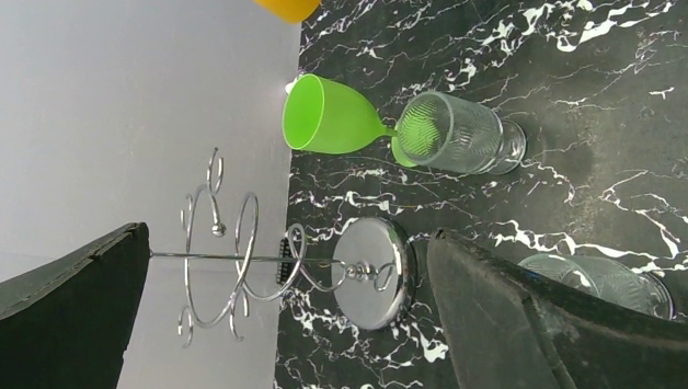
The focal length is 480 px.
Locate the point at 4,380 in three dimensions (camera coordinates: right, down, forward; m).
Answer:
(-0.055, 0.030, 0.072)

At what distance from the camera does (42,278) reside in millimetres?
92

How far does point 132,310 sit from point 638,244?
0.40m

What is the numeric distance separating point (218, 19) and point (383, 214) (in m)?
0.44

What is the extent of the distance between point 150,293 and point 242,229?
0.18 meters

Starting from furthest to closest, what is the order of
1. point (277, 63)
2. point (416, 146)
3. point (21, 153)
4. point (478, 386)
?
point (277, 63) → point (21, 153) → point (416, 146) → point (478, 386)

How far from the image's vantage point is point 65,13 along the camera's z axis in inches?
24.91

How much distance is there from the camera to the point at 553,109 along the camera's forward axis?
46.5 cm

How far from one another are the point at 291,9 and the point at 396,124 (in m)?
0.22

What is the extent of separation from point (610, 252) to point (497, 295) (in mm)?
363

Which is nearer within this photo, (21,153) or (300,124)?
(300,124)

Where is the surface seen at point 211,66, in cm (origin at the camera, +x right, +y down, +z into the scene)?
(-22.2, -21.5, 77.0)

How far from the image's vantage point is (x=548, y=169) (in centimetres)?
46.4

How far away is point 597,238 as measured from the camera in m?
0.42

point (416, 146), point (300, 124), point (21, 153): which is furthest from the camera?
point (21, 153)

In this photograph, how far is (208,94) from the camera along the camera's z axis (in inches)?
30.09

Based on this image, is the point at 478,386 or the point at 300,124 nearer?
the point at 478,386

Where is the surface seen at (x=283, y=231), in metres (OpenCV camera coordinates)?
(-0.110, 0.066, 0.840)

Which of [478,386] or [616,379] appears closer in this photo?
[616,379]

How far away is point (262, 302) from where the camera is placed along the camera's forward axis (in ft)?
2.66

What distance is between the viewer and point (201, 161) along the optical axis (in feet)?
2.47

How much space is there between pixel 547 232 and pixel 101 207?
22.66 inches

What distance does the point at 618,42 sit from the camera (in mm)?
425
